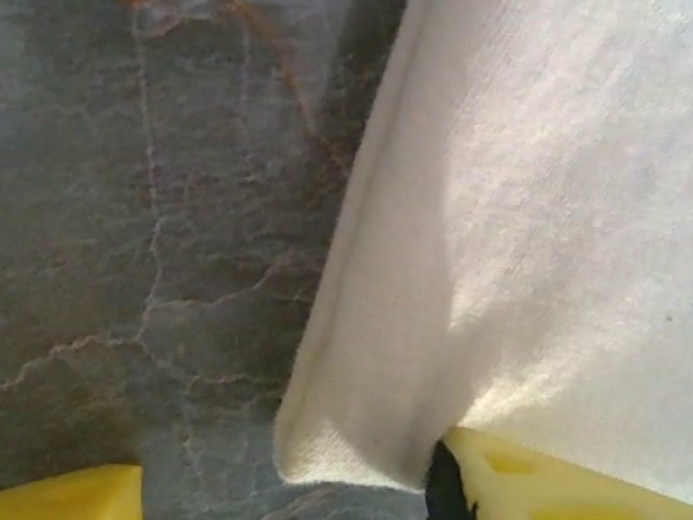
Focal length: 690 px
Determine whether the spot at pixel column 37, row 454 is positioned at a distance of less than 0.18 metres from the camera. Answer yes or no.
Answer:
Yes
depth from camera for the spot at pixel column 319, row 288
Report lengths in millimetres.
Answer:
88 millimetres
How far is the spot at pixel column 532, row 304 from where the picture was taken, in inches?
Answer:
3.8 inches
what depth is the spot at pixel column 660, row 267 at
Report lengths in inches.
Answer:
3.9 inches
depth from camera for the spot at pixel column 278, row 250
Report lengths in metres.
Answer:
0.084 metres
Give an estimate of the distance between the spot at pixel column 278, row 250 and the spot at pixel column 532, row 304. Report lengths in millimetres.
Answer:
35 millimetres
